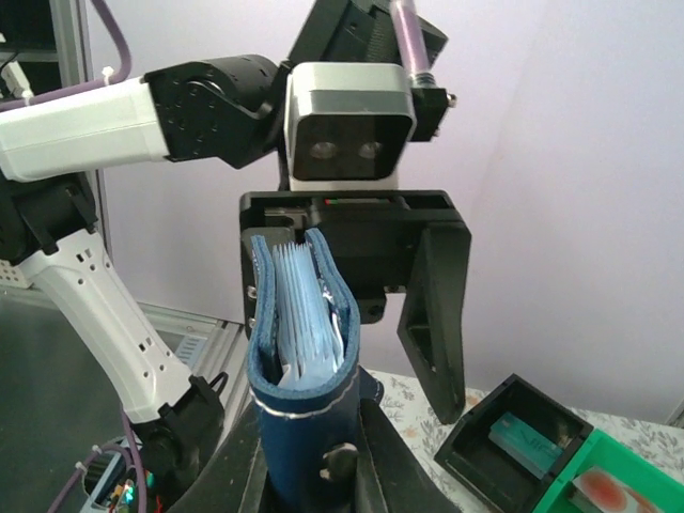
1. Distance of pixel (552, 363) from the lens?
78.2 centimeters.
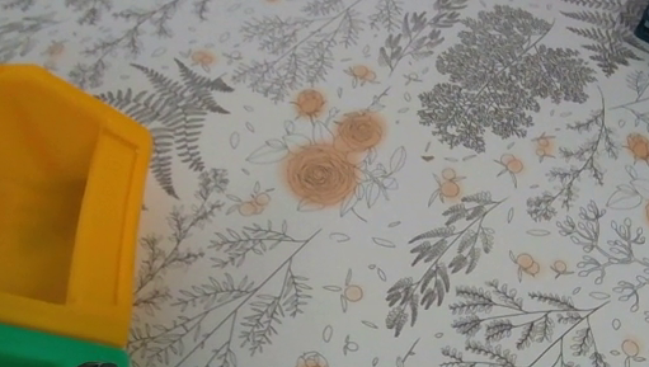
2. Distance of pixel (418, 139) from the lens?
34.6 centimeters.
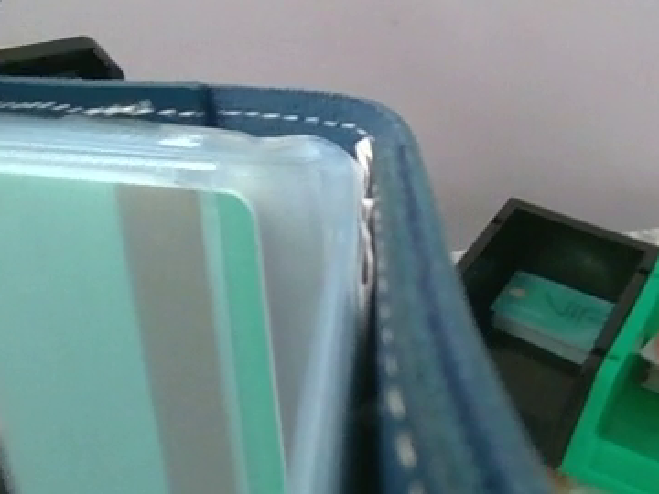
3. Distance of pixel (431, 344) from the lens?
6.5 centimeters.
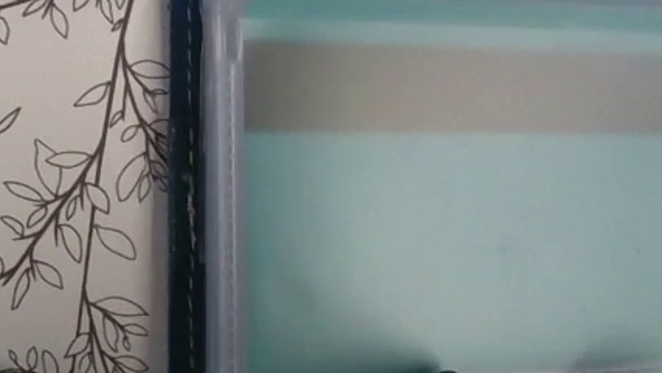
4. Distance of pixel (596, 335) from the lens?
11.1 centimeters.
